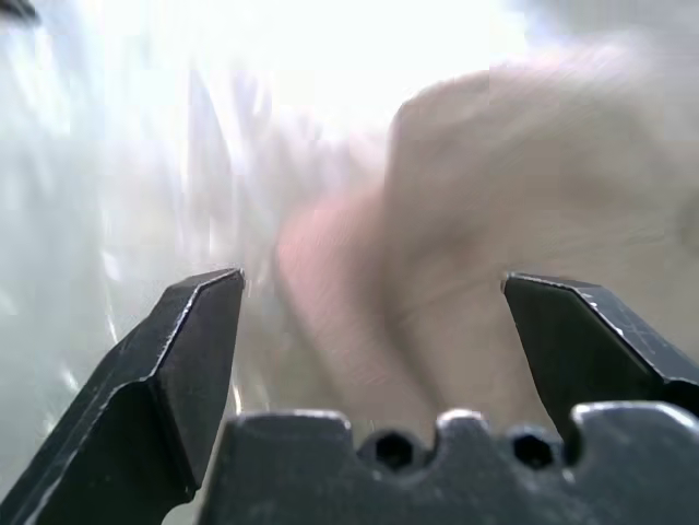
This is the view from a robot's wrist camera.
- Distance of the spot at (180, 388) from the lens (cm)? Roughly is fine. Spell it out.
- six centimetres
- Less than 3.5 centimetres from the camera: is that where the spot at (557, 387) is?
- no
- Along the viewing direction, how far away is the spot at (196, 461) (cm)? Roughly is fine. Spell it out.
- seven centimetres
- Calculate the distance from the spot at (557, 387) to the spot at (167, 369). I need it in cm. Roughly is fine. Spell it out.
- seven centimetres
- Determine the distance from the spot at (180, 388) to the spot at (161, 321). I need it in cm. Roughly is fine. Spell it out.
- one centimetre
